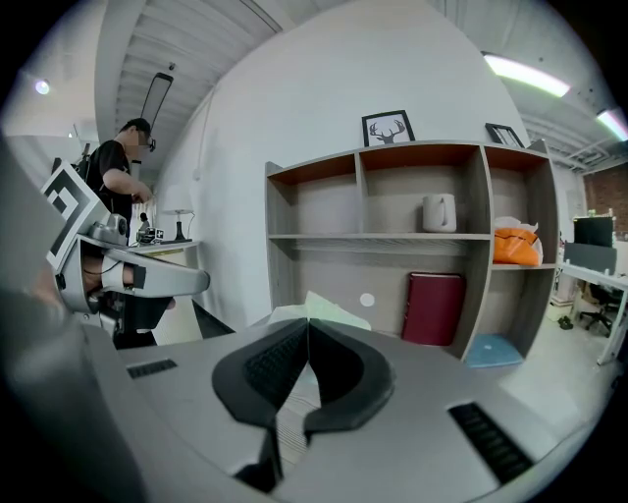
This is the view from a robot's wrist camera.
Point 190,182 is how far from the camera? 1.142 m
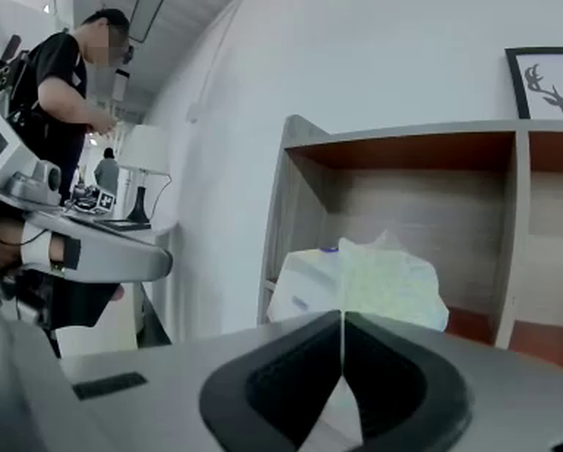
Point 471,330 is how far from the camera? 0.174 m
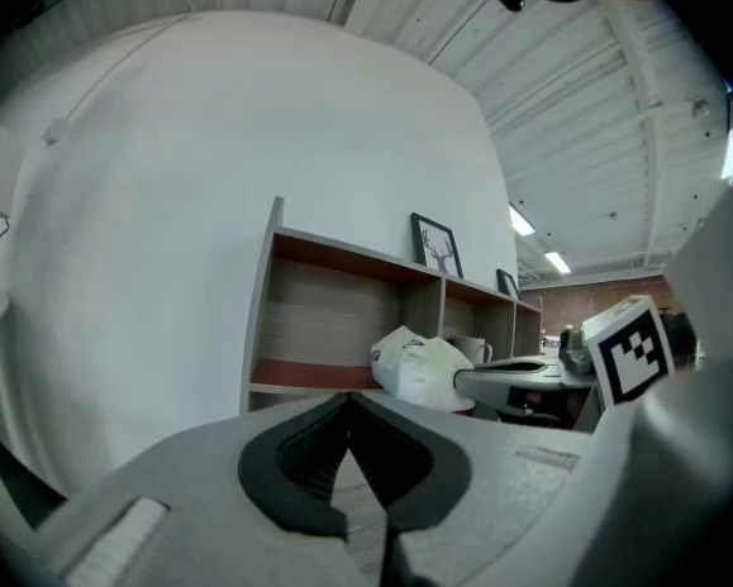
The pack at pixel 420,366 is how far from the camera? 0.185 m
